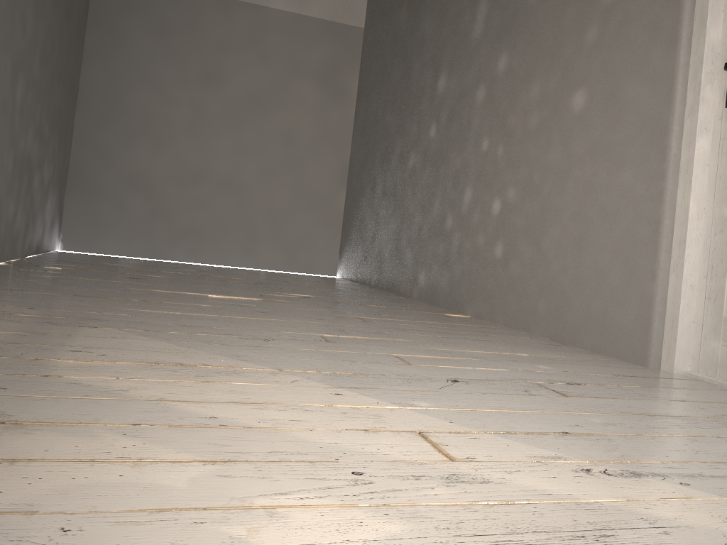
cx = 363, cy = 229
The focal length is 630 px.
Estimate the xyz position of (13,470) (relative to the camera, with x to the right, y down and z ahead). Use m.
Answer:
(-0.43, 0.30, 0.78)

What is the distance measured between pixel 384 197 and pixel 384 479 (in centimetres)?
449

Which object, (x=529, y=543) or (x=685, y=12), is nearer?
(x=529, y=543)

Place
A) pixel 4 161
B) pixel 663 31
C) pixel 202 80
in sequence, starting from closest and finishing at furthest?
1. pixel 663 31
2. pixel 4 161
3. pixel 202 80

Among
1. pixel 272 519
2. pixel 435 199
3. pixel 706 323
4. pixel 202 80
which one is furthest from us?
pixel 202 80

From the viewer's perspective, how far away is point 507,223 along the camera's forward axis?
3361 millimetres

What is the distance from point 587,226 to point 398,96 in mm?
2868

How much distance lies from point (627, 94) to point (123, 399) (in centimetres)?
227

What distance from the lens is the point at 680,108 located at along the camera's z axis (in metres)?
2.33

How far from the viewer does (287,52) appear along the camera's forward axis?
635 cm

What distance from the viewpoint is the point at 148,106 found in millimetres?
5955

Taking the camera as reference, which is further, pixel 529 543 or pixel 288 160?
pixel 288 160

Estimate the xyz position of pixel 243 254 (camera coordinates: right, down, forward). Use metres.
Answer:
(-1.19, 0.25, 6.23)

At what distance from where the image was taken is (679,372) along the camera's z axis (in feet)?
7.37

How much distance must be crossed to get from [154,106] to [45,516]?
5.74 m

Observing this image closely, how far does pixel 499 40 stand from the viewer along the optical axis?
3.69 metres

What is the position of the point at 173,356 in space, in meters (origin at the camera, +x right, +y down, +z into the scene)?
(-0.47, 0.32, 1.57)

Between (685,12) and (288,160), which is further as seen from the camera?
(288,160)

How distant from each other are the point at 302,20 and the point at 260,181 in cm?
170

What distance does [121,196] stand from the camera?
5885 mm

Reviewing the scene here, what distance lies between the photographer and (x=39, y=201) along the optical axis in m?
4.61

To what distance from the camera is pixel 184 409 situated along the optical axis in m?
1.12

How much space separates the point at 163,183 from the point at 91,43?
142 cm
